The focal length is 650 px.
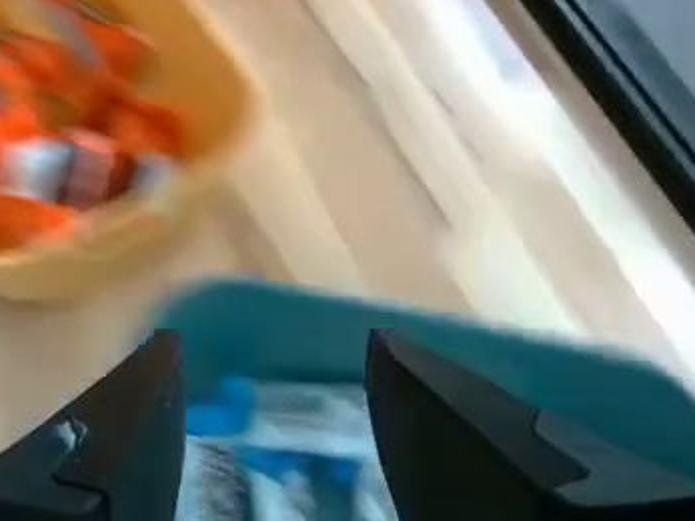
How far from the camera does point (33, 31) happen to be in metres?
0.330

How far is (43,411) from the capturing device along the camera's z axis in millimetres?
261

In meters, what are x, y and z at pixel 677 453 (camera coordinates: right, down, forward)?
(0.113, 0.067, 0.252)

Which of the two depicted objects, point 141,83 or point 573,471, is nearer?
point 573,471

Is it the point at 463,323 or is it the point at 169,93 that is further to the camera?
the point at 169,93

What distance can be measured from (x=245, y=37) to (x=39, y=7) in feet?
0.383

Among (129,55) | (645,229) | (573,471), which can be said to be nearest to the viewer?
(573,471)

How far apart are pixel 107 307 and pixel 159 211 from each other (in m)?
0.071

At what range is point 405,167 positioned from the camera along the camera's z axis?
35.9 cm

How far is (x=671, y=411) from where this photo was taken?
0.251 m

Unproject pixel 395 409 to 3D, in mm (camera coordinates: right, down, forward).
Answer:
(6, 21, 96)

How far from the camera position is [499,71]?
0.402 metres

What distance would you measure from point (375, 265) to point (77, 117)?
0.161 meters

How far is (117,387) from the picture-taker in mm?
78

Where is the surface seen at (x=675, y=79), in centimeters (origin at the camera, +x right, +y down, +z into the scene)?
(18.9, -10.7, 41.9)

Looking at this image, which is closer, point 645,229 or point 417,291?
point 417,291

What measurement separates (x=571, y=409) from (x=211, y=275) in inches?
6.38

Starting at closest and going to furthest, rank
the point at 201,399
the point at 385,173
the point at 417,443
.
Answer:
the point at 417,443
the point at 201,399
the point at 385,173

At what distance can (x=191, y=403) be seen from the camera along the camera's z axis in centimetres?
26.5

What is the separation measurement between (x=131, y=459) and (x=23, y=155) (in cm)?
22.8

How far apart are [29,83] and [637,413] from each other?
292mm

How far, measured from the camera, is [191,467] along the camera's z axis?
0.826ft

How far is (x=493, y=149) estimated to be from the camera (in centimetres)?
37.8
